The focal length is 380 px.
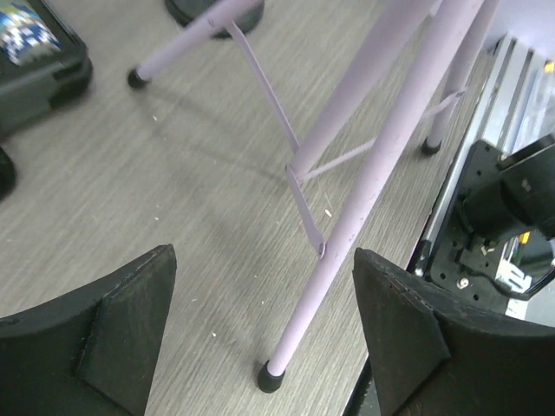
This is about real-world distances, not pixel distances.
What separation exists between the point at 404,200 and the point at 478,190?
0.073 m

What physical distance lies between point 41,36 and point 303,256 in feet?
0.936

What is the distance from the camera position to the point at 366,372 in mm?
333

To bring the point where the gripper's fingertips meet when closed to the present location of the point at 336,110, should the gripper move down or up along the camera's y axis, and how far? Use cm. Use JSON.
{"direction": "up", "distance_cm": 8.5}

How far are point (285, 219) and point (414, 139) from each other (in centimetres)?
19.1

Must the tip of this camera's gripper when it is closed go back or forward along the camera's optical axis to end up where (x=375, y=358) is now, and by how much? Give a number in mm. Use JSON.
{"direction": "back", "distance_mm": 31}

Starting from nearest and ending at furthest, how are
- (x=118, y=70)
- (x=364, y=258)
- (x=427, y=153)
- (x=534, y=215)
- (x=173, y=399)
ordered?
(x=364, y=258) < (x=173, y=399) < (x=534, y=215) < (x=118, y=70) < (x=427, y=153)

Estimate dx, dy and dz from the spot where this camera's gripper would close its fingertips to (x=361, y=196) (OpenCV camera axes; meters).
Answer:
(0.047, -0.024, 0.034)

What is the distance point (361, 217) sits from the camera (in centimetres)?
19.1

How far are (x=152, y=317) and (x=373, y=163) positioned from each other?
0.114 m

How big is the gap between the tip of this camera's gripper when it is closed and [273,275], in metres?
0.197

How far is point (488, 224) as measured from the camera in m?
0.377

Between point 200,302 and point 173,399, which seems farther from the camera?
point 200,302

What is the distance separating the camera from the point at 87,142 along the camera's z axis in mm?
340

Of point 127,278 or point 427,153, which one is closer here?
point 127,278

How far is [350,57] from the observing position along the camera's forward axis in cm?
45.9

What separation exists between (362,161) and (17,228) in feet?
1.084

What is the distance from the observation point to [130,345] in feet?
0.330

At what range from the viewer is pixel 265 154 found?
0.383 metres

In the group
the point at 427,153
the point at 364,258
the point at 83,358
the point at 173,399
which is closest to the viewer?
the point at 83,358

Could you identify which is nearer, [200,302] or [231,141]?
[200,302]

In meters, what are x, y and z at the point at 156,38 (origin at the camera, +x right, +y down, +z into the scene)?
(-0.130, -0.182, 0.398)

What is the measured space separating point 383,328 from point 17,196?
0.322 meters

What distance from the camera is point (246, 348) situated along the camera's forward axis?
31.4 centimetres

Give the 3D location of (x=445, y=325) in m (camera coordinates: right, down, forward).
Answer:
(0.033, 0.023, 0.073)

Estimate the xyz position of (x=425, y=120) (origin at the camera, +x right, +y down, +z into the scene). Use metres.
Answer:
(0.177, -0.106, 0.452)

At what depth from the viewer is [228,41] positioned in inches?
16.56
